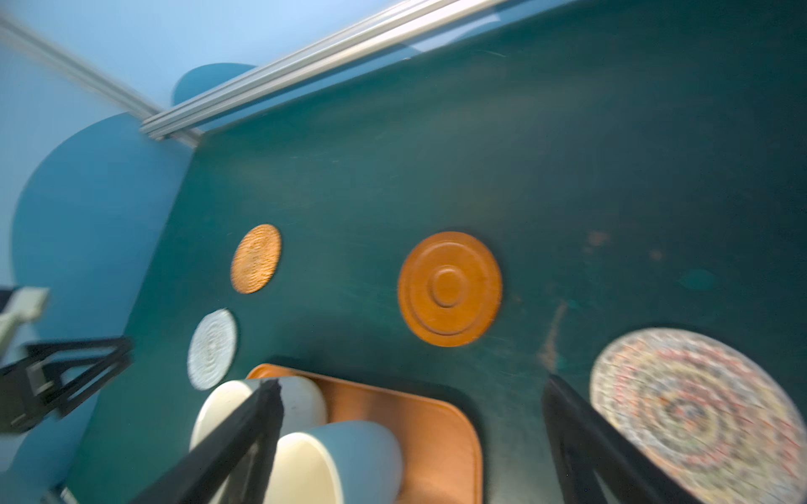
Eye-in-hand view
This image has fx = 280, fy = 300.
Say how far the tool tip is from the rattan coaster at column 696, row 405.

22.4 cm from the fingertips.

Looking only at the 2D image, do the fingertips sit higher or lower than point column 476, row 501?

In the 2D image, the fingertips appear higher than point column 476, row 501.

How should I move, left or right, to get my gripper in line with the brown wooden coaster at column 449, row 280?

Hmm, right.

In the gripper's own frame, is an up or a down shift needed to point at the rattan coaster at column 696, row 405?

For pointing at the rattan coaster at column 696, row 405, the required vertical shift in the gripper frame is down.

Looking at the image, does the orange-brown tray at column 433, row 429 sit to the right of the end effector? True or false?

true

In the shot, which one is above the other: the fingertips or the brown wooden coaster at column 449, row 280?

The brown wooden coaster at column 449, row 280 appears above the fingertips in the shot.

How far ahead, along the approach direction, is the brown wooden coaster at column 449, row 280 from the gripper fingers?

17.9 cm.

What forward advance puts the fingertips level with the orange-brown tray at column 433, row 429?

Approx. 9.3 cm.

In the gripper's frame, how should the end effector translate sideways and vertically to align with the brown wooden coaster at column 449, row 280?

Shift 4.8 cm to the right and 8.6 cm down.

